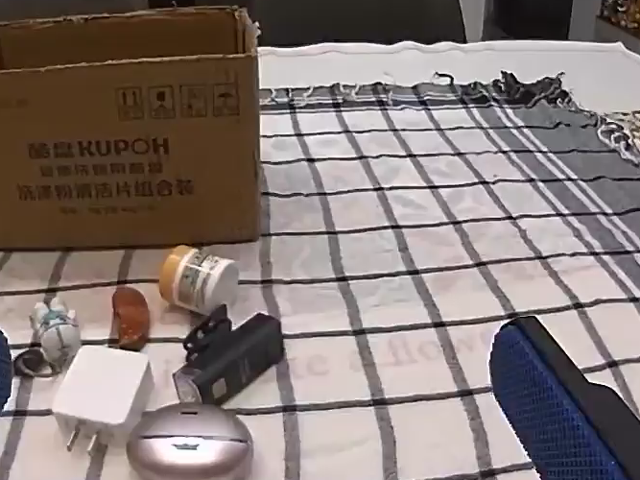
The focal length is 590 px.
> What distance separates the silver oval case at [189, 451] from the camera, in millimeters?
Roughly 256 millimeters.
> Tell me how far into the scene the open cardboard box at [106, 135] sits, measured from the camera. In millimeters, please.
Roughly 398 millimeters.
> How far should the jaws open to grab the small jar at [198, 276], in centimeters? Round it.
Roughly 5 centimeters.
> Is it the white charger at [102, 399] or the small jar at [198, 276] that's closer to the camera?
The white charger.
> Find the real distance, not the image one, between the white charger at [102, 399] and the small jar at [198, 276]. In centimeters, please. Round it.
Roughly 10 centimeters.
